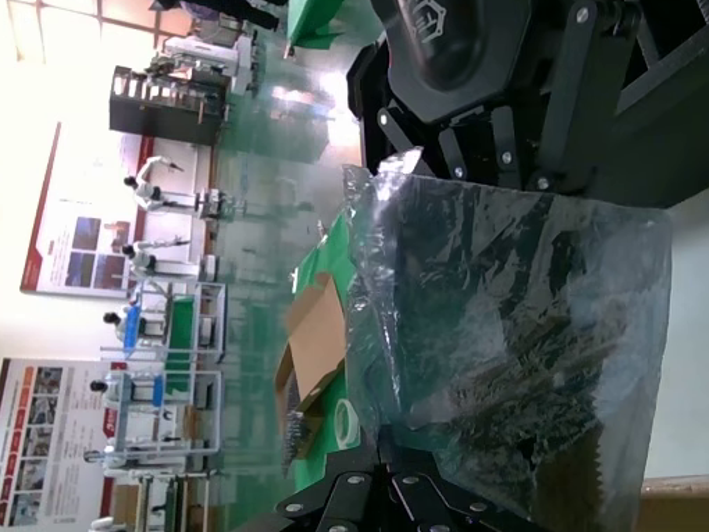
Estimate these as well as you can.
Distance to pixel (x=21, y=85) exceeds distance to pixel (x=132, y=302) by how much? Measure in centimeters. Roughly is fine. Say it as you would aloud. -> one hundred nineteen centimetres
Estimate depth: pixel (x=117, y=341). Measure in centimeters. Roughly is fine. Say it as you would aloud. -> seven hundred twenty-eight centimetres
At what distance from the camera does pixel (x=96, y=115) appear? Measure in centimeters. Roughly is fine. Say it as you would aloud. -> seven hundred ninety-five centimetres
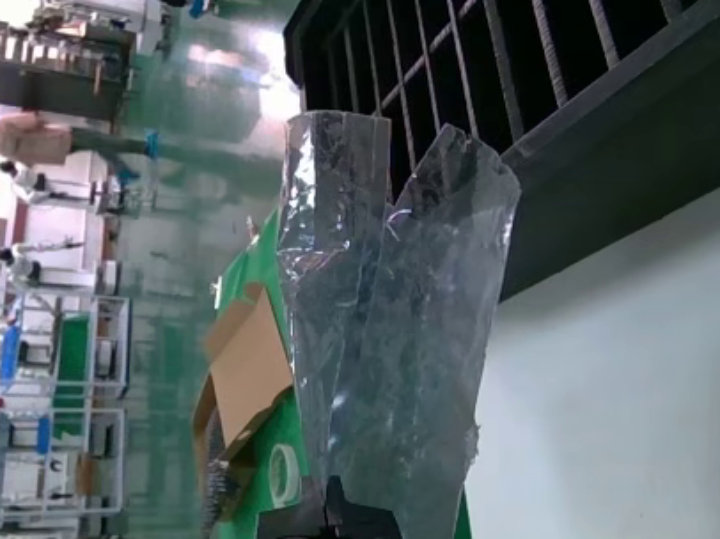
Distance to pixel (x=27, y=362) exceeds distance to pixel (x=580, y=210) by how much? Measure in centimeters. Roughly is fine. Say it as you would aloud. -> five hundred seventy-three centimetres
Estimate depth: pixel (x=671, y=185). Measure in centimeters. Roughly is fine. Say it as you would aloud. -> forty-five centimetres
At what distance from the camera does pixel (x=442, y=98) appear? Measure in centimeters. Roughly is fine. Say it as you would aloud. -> fifty-four centimetres
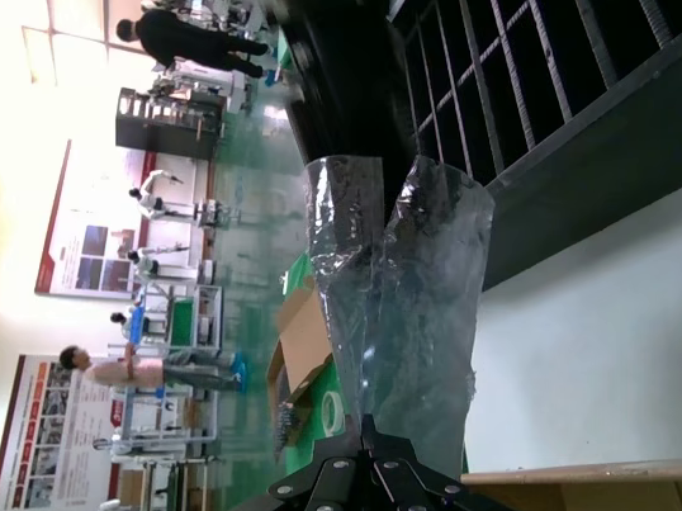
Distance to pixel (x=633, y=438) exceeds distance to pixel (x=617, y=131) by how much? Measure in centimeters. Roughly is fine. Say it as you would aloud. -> nine centimetres
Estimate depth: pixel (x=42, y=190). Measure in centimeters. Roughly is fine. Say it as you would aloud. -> seven hundred fifty-three centimetres
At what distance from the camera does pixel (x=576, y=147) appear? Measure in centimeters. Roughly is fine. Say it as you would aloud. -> thirty-five centimetres
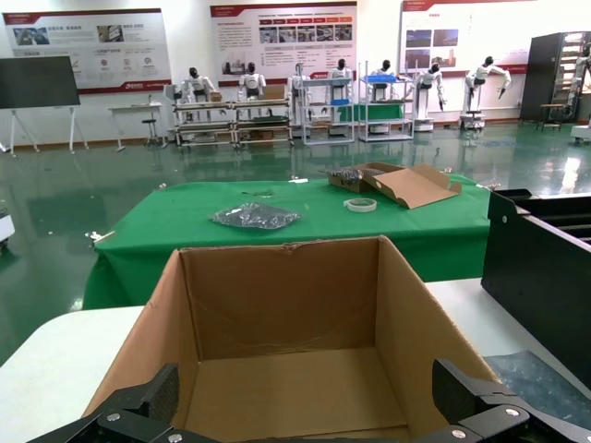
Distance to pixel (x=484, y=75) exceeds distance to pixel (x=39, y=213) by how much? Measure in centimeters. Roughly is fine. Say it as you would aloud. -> two hundred ninety-two centimetres
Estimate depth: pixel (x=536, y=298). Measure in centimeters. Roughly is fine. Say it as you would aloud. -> forty-seven centimetres
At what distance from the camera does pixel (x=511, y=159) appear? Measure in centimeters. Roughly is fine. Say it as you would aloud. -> four hundred seventy centimetres
